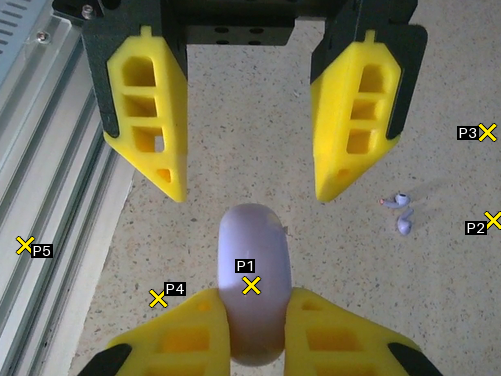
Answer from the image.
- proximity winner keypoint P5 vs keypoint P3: keypoint P5
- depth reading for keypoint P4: 0.26 m
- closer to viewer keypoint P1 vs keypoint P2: keypoint P1
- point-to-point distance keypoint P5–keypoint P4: 0.11 m
